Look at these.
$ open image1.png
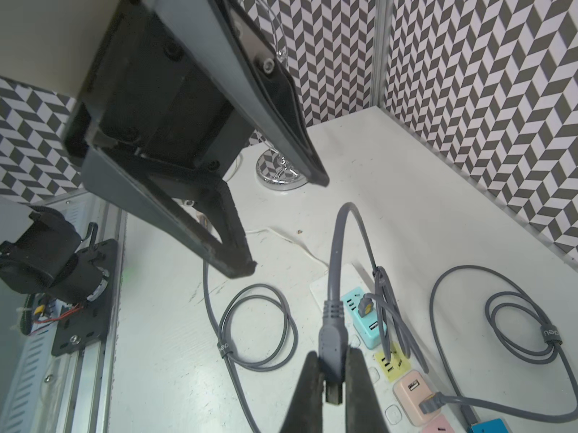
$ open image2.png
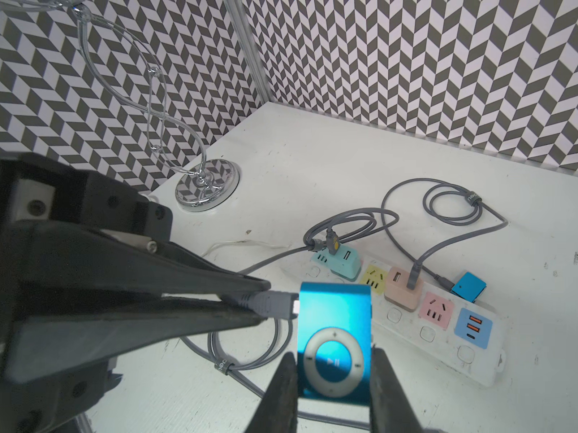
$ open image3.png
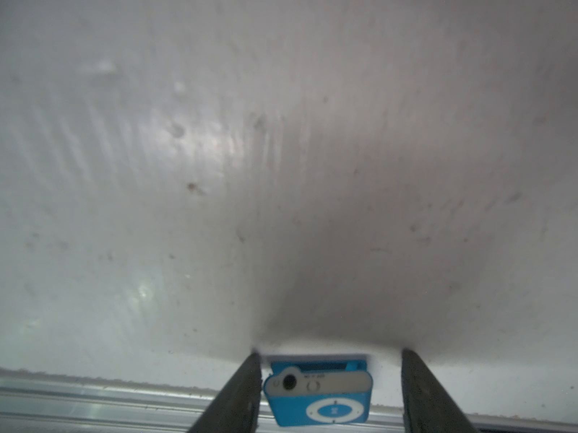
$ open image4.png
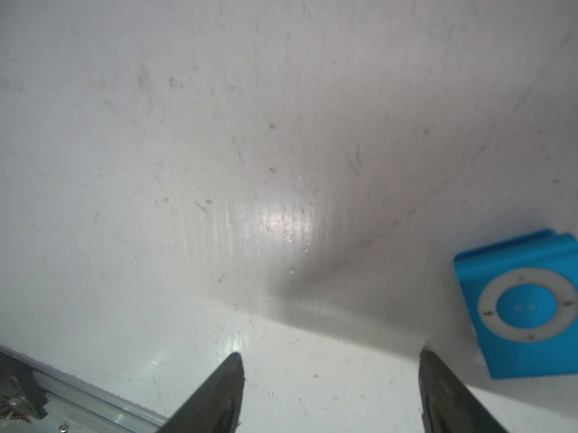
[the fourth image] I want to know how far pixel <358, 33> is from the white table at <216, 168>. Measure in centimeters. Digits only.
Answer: 6.2
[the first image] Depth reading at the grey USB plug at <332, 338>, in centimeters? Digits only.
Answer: 9.4
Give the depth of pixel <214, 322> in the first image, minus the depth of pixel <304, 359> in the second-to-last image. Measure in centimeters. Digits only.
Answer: 29.9
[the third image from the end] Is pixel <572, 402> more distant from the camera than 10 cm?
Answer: Yes.
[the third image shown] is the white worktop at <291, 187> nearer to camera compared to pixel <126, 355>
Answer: Yes.
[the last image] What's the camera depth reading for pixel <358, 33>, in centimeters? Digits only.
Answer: 6.5
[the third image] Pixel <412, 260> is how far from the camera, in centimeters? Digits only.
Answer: 6.4
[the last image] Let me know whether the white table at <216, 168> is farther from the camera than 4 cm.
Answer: Yes.
